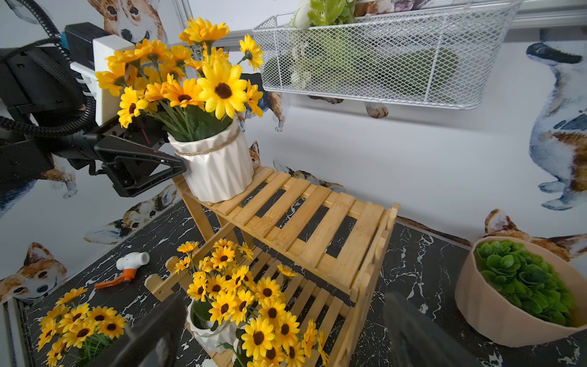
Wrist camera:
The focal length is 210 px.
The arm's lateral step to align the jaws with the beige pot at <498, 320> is 319 mm to the right.
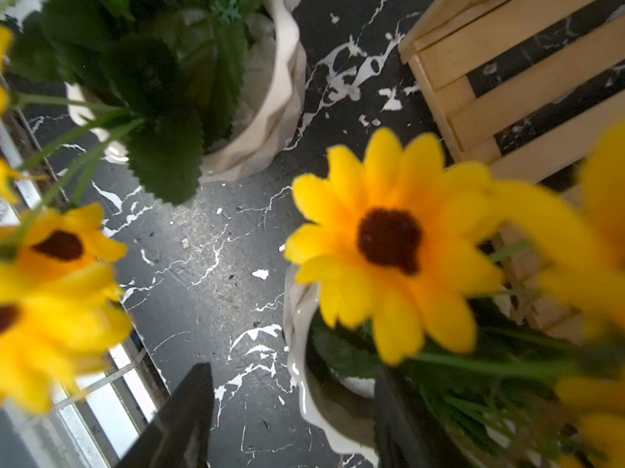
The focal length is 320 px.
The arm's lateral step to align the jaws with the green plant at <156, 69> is 48 mm to the left.
